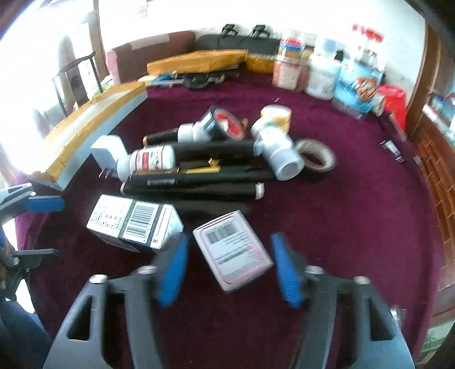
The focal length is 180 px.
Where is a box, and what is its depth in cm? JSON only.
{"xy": [236, 257], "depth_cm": 10.3}
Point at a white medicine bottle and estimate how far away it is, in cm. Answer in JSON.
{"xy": [324, 68], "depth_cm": 28.7}
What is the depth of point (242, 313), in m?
0.108
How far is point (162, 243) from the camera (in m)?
0.109
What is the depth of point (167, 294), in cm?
6.8
